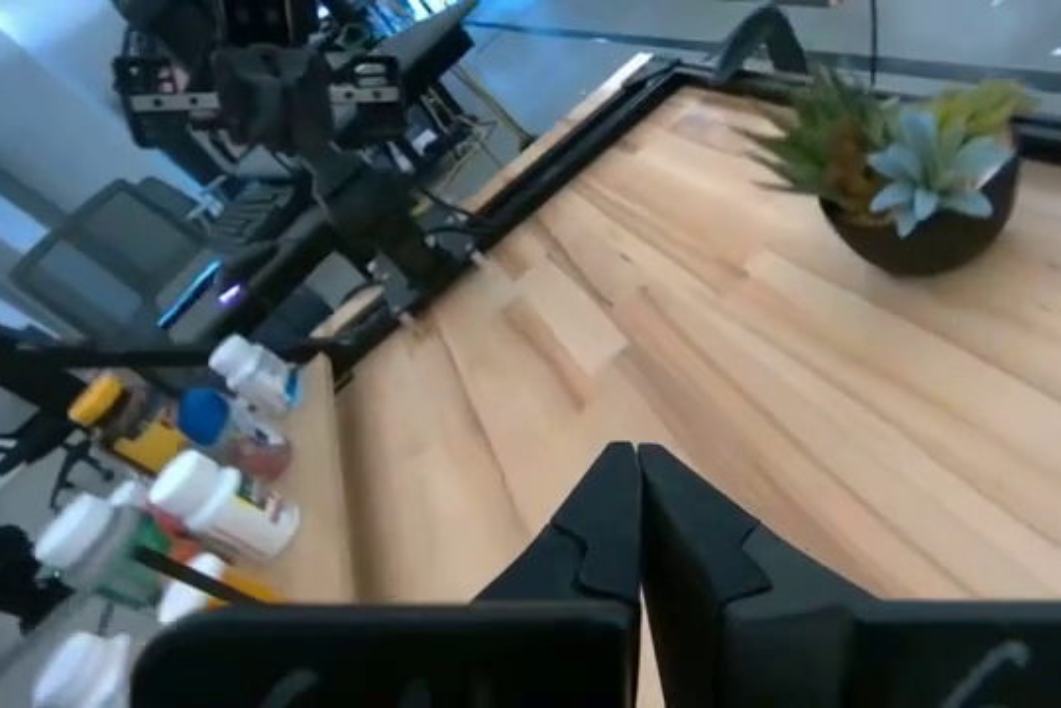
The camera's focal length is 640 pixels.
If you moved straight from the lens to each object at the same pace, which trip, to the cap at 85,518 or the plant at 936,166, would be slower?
the cap
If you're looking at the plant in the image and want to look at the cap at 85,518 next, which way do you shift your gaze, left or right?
left
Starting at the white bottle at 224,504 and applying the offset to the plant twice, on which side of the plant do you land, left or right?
right
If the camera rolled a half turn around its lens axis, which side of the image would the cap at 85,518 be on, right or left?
right
